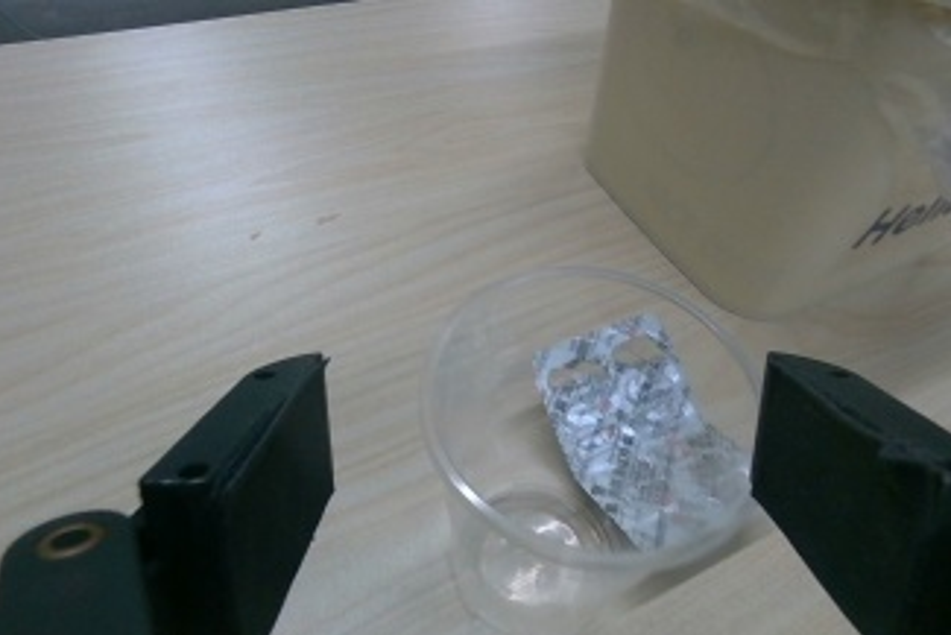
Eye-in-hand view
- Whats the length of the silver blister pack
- 0.09 m
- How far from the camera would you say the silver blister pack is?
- 0.22 m
